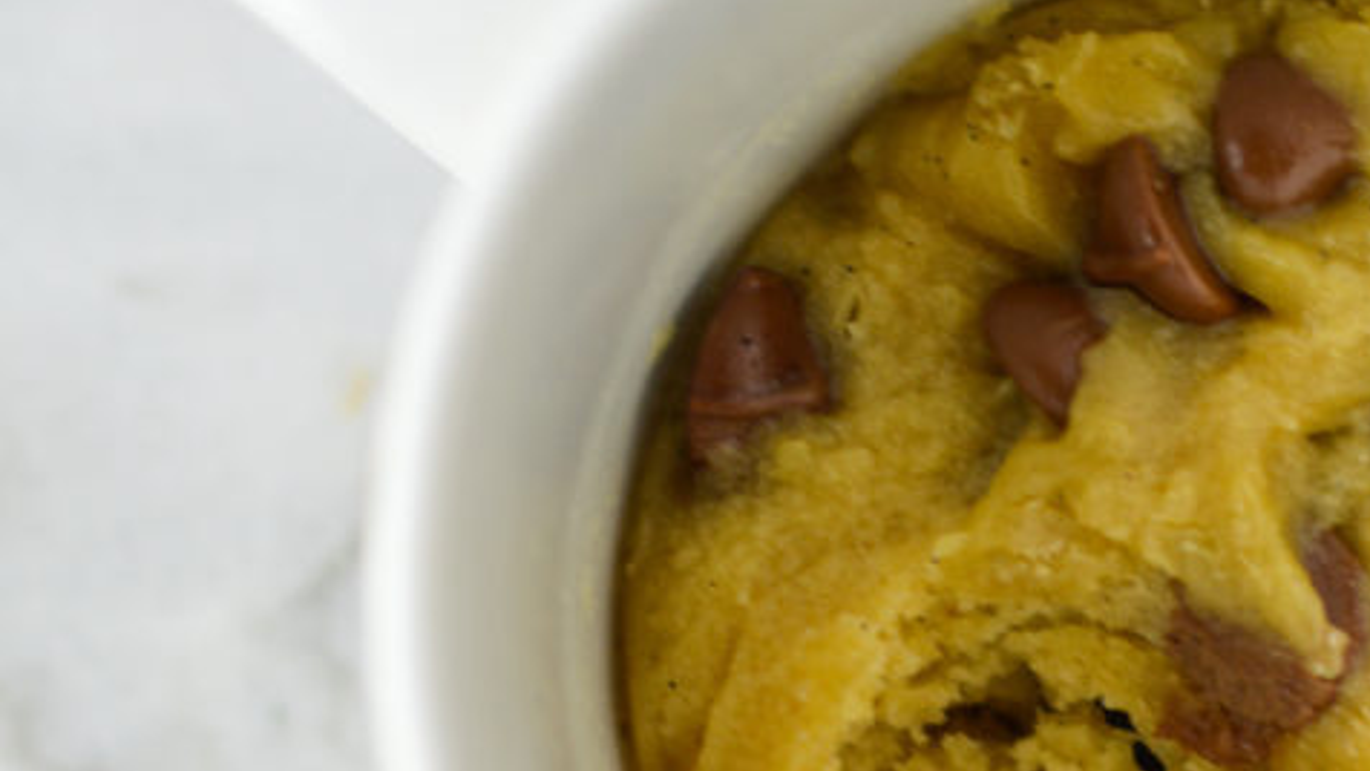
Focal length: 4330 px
the chocolate chip at <752, 363> observed depth (millimeters):
231
the spot at pixel <96, 680> z distance from camera (millimeters):
290
the spot at pixel <102, 142> z-depth (millimeters):
286
shallower of the spot at pixel <1331, 317> and the spot at pixel <326, 268>:
spot at pixel <1331, 317>
